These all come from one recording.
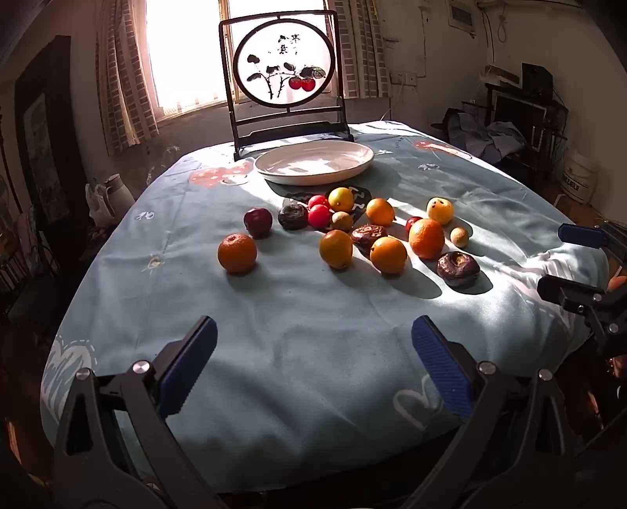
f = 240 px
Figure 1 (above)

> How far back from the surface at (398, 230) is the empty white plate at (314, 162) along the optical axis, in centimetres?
approximately 21.4 centimetres
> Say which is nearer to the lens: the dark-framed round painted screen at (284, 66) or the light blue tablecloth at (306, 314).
the light blue tablecloth
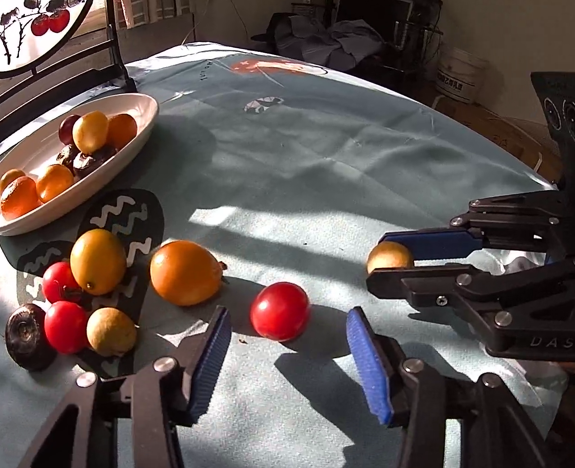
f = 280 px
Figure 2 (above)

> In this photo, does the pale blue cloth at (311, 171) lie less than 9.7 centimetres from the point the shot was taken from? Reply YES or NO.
NO
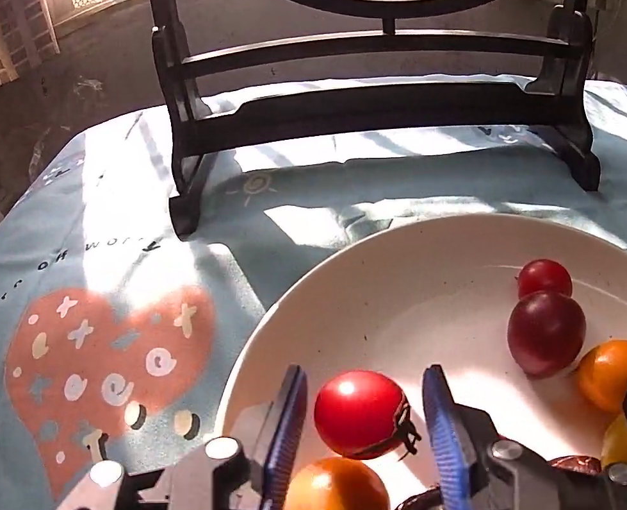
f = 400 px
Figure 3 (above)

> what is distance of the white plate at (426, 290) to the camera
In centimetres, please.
approximately 20.5 centimetres
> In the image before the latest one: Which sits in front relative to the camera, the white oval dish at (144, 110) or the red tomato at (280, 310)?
the red tomato
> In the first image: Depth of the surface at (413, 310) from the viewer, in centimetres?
approximately 20.1 centimetres
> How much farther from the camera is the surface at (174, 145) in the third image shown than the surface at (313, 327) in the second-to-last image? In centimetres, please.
14.2 centimetres
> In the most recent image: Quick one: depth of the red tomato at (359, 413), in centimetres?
approximately 10.0 centimetres
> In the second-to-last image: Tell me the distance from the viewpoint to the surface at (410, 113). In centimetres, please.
approximately 34.4 centimetres
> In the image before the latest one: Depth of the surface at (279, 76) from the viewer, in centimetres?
approximately 38.9 centimetres
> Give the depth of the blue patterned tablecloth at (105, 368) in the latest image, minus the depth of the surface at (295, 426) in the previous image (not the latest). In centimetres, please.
9.1 centimetres
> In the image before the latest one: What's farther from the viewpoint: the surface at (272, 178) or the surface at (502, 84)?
the surface at (502, 84)
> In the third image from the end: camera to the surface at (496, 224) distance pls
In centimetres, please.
approximately 28.8 centimetres
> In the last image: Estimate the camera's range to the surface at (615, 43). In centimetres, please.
approximately 72.1 centimetres
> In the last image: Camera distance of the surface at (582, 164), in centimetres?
approximately 27.8 centimetres
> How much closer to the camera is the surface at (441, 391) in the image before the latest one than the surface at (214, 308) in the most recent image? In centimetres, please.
16.3 centimetres
